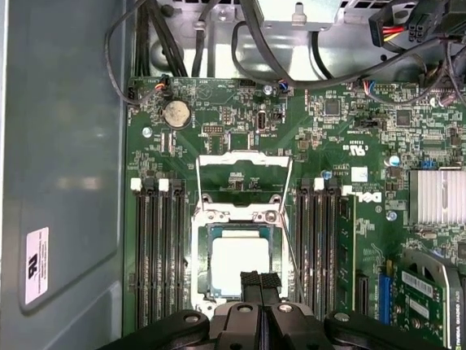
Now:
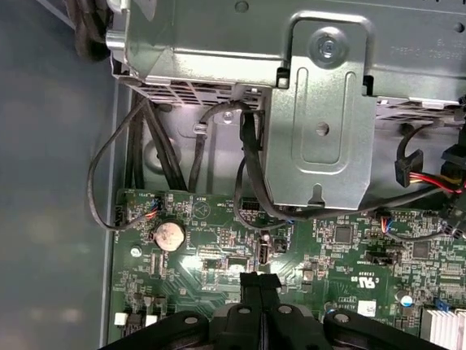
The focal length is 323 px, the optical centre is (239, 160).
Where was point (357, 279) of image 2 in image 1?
[348, 147]
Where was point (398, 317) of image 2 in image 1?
[388, 181]
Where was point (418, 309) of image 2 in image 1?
[406, 173]
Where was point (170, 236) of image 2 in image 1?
[177, 113]
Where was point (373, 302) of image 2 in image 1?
[365, 168]
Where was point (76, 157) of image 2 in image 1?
[95, 14]
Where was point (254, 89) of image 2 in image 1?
out of view
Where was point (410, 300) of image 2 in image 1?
[397, 160]
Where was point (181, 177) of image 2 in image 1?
[184, 69]
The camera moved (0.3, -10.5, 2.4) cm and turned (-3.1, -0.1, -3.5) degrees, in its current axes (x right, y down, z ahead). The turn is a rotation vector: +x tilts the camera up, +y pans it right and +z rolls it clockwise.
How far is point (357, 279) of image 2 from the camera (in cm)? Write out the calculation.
In image 1: (348, 147)
Lens distortion: small
Corrected for the turn = (348, 147) rotated by (3.1, 0.1, 3.5) degrees = (350, 136)
Disparity in y = 136 − 279 = -143 px
Pixels from centre = 136 − 160 = -24 px
Depth = (focal length × move down − pixels from centre × move ahead) ÷ disparity = (323 × (-10.5) − (-24) × 2.4) ÷ (-143) = (-3391.5 − (-57.6)) ÷ (-143) = -3333.9 ÷ (-143) = 23.3 cm
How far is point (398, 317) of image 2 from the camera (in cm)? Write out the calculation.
In image 1: (388, 181)
Lens distortion: small
Corrected for the turn = (388, 181) rotated by (3.1, 0.1, 3.5) degrees = (387, 173)
Disparity in y = 173 − 317 = -144 px
Pixels from centre = 173 − 160 = 13 px
Depth = (focal length × move down − pixels from centre × move ahead) ÷ disparity = (323 × (-10.5) − 13 × 2.4) ÷ (-144) = (-3391.5 − 31.2) ÷ (-144) = -3422.7 ÷ (-144) = 23.8 cm
